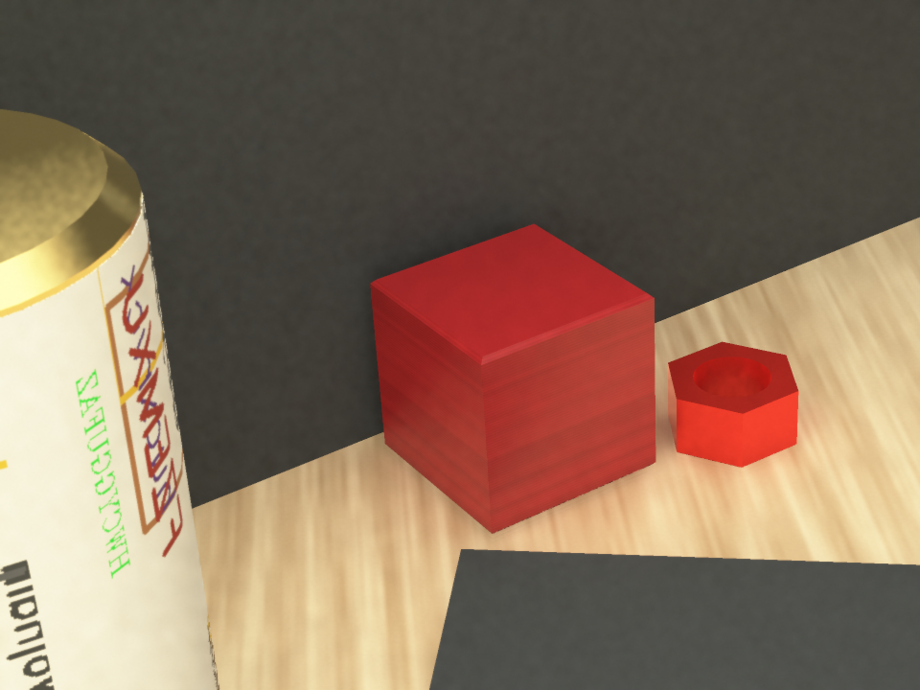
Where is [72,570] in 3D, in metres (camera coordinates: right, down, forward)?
(-0.052, 0.030, 0.264)

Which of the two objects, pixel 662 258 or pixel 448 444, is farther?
pixel 662 258

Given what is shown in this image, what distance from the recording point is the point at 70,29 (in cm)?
35.1

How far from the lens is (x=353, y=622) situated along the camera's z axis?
374mm

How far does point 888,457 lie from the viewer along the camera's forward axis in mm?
412

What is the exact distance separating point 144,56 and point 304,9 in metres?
0.034

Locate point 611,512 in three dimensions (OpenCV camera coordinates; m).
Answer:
(0.031, 0.034, 0.400)

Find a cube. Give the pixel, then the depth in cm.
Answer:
[516,374], 38.1 cm

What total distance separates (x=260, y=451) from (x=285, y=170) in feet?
0.207

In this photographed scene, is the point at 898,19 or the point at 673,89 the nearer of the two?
the point at 673,89

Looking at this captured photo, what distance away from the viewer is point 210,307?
39.2 cm

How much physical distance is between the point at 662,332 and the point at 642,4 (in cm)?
8.1

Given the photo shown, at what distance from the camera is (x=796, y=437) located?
0.416 metres

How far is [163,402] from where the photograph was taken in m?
0.276

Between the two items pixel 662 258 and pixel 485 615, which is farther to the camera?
pixel 662 258

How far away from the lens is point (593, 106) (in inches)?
16.84

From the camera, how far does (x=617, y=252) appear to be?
0.449 m

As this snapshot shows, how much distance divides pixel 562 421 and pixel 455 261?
4.3 cm
